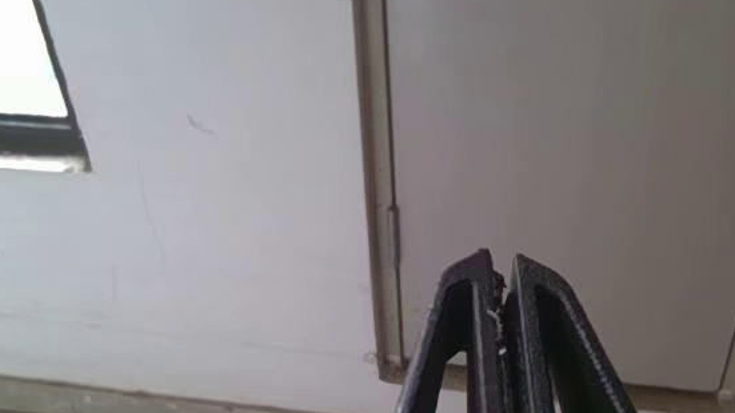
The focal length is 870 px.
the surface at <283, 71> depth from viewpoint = 1125 millimeters
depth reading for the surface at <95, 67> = 1189 millimeters
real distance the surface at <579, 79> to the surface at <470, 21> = 149 millimeters
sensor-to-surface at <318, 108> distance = 1142 millimeters
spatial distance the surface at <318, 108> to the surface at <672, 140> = 448 millimeters
